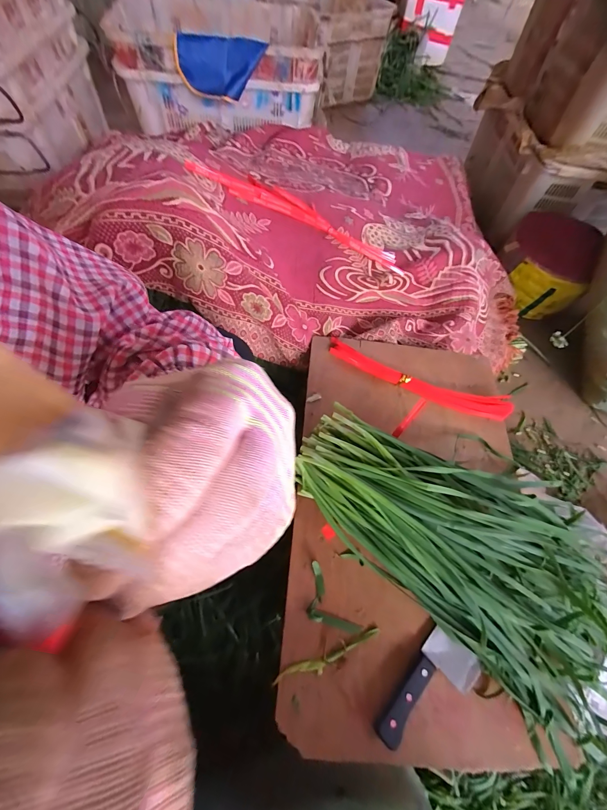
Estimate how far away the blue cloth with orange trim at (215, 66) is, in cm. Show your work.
Edges: (173, 49), (267, 49)
True size ≈ 27.8 cm
Apparent size = 267 − 173 = 94 px
Focal length ≈ 320 px
Depth = focal length × true size / apparent size = 320 × 27.8 / 94 = 94.6 cm
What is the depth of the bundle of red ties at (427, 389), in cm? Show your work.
Edges: (330, 351), (512, 413)
True size ≈ 36.3 cm
Apparent size = √((512 − 330)² + (413 − 351)²) = 192 px
Depth = focal length × true size / apparent size = 320 × 36.3 / 192 = 60.5 cm
